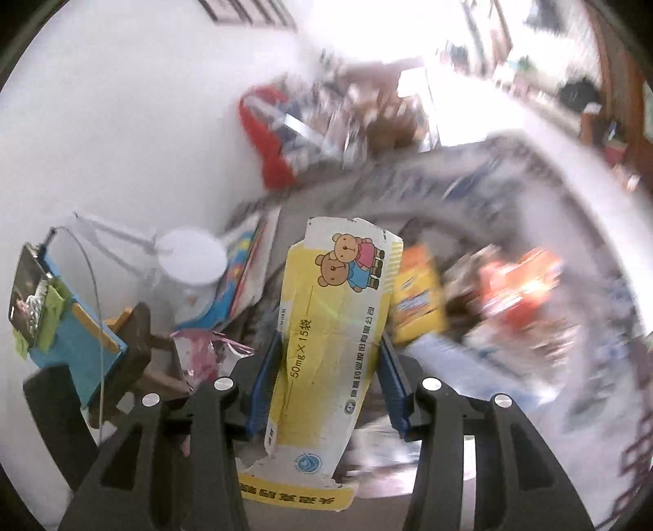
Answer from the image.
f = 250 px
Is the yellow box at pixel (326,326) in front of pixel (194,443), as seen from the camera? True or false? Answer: false
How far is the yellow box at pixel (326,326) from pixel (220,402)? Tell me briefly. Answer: Approximately 46 mm.
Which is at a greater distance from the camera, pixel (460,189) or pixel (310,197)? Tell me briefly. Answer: Pixel (310,197) sits farther back.
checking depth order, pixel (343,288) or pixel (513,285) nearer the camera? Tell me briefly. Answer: Pixel (343,288) is closest.
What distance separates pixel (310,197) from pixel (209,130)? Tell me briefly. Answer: That's roughly 509 mm.
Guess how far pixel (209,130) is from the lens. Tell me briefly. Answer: That's 710 mm.
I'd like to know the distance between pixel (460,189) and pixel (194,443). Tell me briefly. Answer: roughly 489 mm
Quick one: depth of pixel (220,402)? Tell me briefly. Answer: Somewhere near 62 mm.
